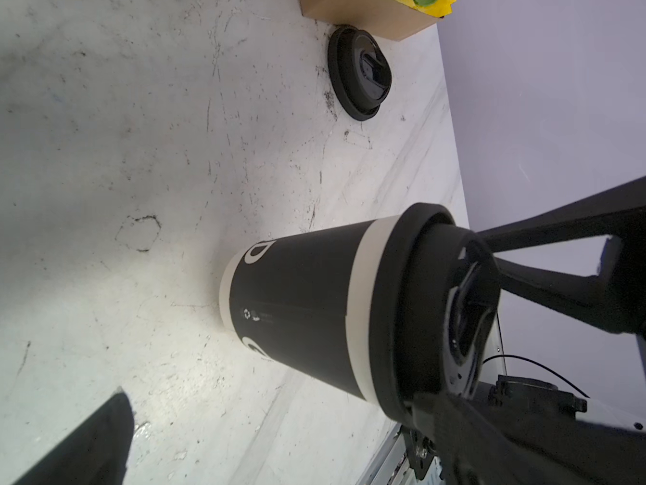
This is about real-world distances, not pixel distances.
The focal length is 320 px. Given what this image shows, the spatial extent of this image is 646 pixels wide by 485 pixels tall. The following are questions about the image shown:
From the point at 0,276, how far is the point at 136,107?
10.2 centimetres

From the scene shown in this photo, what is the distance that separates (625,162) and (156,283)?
0.672 meters

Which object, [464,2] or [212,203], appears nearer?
[212,203]

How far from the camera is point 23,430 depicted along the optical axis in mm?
130

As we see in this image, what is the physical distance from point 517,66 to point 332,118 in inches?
16.87

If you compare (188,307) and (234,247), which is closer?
(188,307)

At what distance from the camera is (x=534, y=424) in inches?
3.81

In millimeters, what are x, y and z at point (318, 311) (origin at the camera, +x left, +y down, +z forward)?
(3, 27, 138)

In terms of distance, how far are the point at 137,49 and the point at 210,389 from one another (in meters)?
0.195

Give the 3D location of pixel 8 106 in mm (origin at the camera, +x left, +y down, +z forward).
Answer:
(140, -57, 127)

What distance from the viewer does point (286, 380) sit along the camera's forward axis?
25.2 cm

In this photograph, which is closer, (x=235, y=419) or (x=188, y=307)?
(x=188, y=307)

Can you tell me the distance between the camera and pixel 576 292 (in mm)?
166

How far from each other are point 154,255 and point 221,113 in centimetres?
10.1

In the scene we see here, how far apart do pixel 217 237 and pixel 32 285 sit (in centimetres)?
9.9

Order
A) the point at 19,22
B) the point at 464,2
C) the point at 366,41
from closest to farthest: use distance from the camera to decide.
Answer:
the point at 19,22
the point at 366,41
the point at 464,2

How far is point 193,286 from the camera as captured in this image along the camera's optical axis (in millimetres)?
195

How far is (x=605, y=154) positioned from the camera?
0.551 metres

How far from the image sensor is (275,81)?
25.7 cm

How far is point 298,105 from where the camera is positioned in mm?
277

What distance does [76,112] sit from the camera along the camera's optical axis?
0.148m

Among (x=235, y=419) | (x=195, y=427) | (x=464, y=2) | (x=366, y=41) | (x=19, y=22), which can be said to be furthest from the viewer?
(x=464, y=2)

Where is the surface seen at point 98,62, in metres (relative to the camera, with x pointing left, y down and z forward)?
(0.119, -0.089, 0.156)
